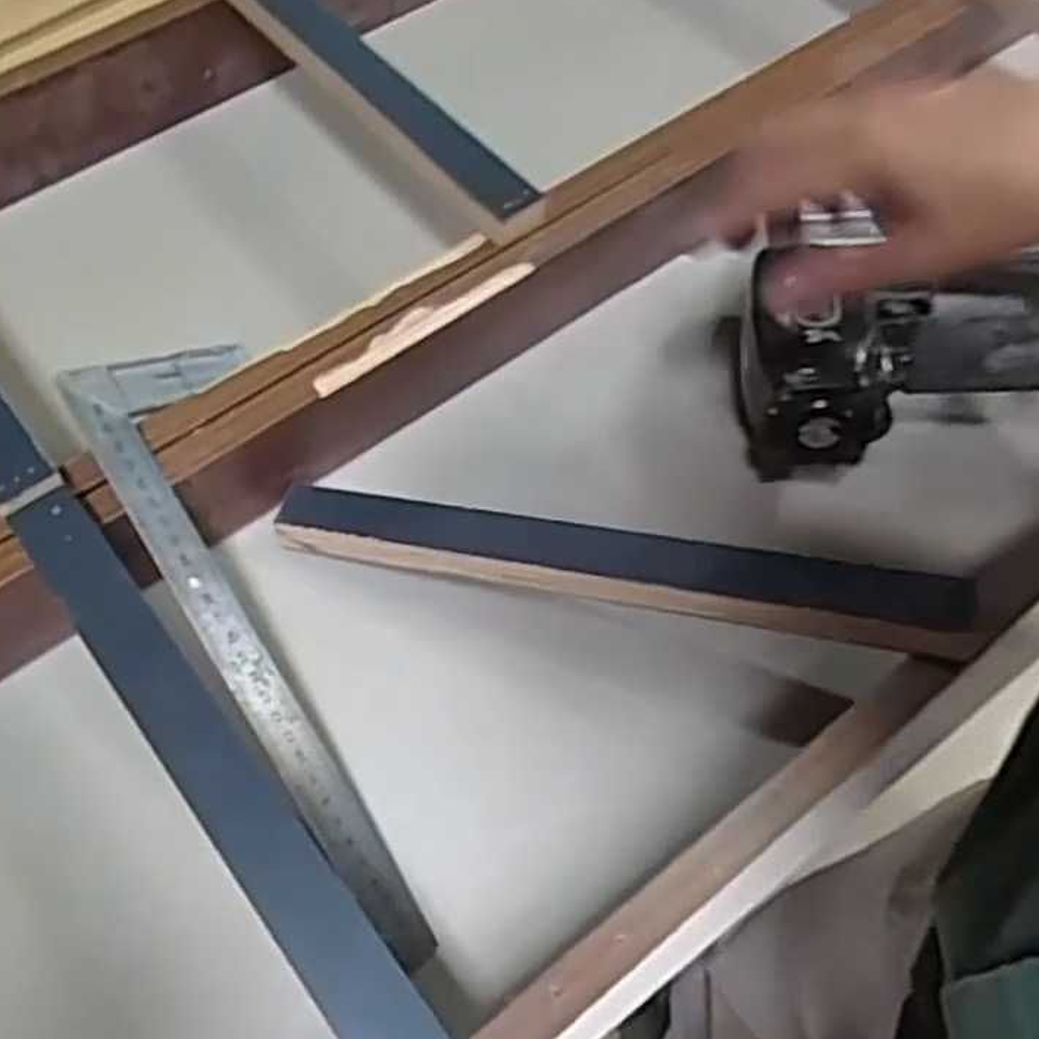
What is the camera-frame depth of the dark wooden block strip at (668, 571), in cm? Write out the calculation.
Edges: (276, 523), (974, 622)
True size across the line of sight ≈ 33.0 cm
Apparent size = √((974 − 276)² + (622 − 523)²) = 705 px
Focal length ≈ 1030 px
Distance from the camera = focal length × true size ÷ apparent size = 1030 × 33.0 ÷ 705 = 48.2 cm
